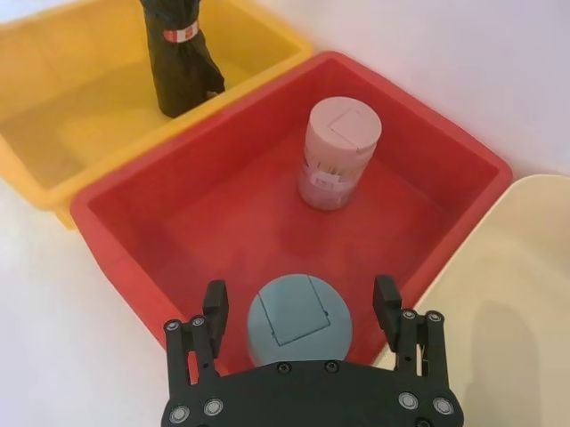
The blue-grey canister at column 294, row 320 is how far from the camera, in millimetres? Estimated at 163mm.
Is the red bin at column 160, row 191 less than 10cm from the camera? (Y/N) N
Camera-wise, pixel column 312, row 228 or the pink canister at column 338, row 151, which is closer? Should be the pink canister at column 338, row 151.
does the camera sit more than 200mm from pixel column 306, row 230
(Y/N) Y
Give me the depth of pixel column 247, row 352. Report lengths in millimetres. 234mm from the camera.
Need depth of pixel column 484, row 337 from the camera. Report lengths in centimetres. Looks like 25.3cm.
